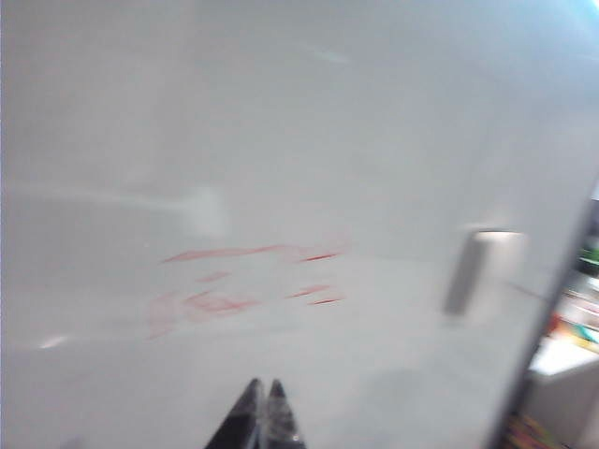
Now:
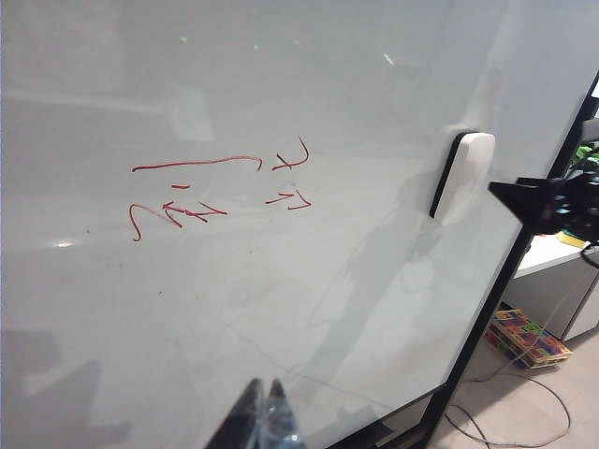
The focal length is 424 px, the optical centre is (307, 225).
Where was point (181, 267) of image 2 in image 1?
[197, 367]
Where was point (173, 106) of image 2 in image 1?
[208, 197]
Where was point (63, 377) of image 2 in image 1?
out of view
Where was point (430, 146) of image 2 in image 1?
[452, 241]
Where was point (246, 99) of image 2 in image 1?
[278, 192]
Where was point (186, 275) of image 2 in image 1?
[202, 376]
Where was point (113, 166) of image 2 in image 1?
[141, 256]
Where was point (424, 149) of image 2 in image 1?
[447, 244]
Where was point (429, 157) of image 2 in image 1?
[451, 252]
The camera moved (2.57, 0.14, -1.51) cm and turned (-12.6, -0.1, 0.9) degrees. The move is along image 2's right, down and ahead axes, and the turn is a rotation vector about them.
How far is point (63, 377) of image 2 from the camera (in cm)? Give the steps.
Same point in image 1: out of view, so can't triangulate
Estimated depth ≈ 36.4 cm
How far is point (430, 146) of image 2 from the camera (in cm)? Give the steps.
Same point in image 1: (452, 241)
Lens distortion: small
Without the rotation = (452, 241) rotated by (12.6, 0.1, -0.9) degrees = (455, 145)
Shift in x = 455 - 430 = 25 px
Pixels from centre = 455 - 307 = 148 px
Depth = (focal length · move right - pixels from centre · move ahead) / shift = (424 · 2.57 - 148 · (-1.51)) / 25 = (1089.68 - (-223.48)) / 25 = 1313.16 / 25 = 52.5 cm
